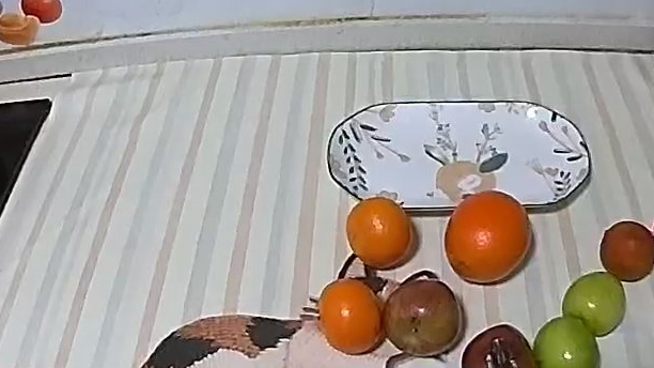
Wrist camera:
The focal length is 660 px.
Cropping away the upper part of the picture bit by bit, which of the green apple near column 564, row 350 or the deeper orange fruit near column 487, row 234 is the last to remain?
the green apple
Suppose you tipped the photo onto its side so its top edge faced right. Which of the deeper orange fruit near column 487, row 234 or the brownish fruit near column 499, row 365 would sit nearer the left edge?
the brownish fruit
Would the green apple be on the left or right hand side of a person looking over the camera's shoulder?
right
